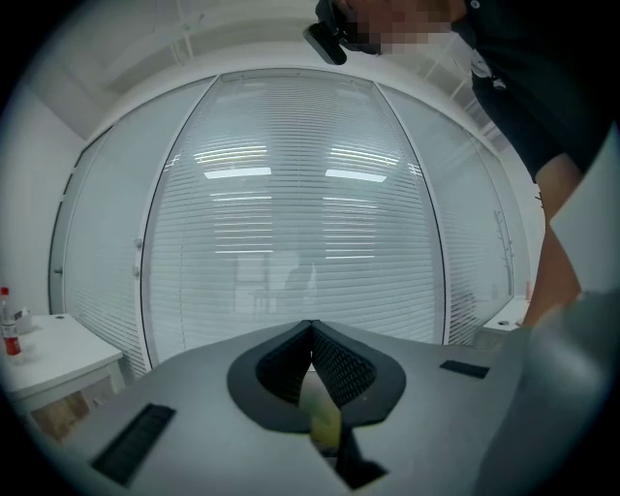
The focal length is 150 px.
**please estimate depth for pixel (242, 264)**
It's about 385 mm away.

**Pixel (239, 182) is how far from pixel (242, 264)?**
About 265 mm, straight-line.

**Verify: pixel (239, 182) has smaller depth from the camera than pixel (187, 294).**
no

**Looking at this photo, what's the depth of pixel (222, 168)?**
Maybe 423 mm.

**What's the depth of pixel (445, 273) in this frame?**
About 439 mm.

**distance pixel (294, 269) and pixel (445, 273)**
Close to 560 mm.

